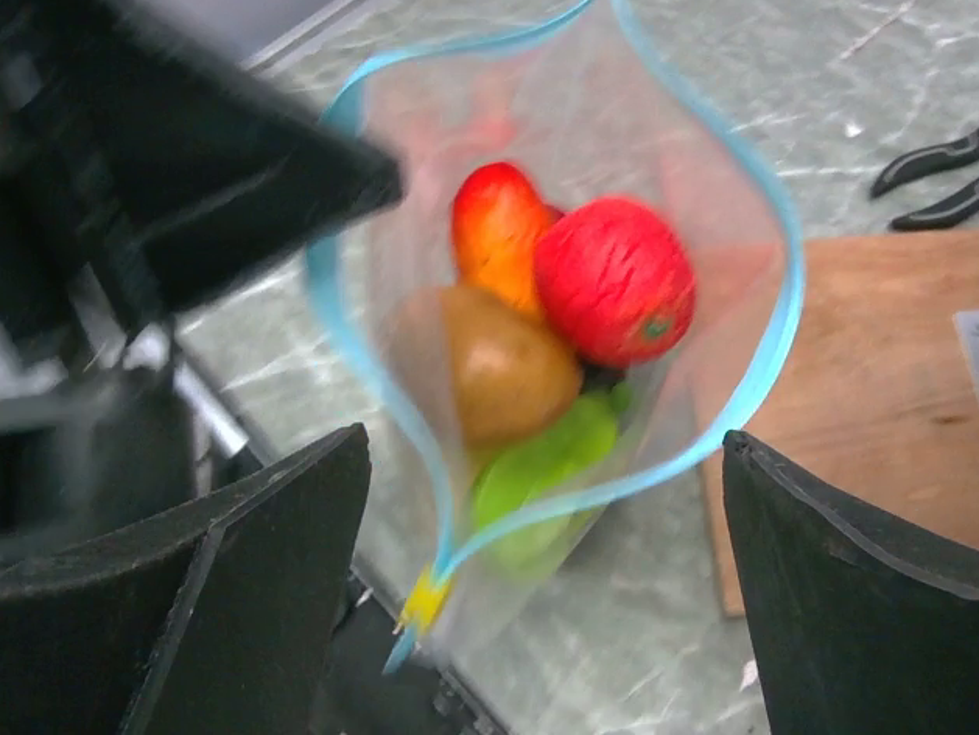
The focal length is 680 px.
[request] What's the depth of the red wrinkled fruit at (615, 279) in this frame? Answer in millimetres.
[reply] 257 mm
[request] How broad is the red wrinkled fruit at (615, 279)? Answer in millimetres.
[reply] 61 mm
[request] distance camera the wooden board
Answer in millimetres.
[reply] 395 mm
